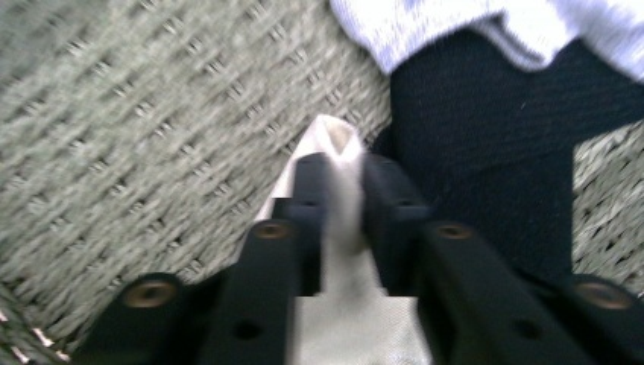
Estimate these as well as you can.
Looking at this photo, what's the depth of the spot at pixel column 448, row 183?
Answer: 11.3 centimetres
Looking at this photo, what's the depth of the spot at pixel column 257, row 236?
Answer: 7.2 centimetres
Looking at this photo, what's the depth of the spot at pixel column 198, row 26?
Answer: 11.7 centimetres
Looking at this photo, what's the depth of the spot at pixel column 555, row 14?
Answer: 10.2 centimetres
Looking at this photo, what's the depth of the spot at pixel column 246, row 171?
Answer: 12.3 centimetres
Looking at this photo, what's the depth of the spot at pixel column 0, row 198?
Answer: 11.7 centimetres
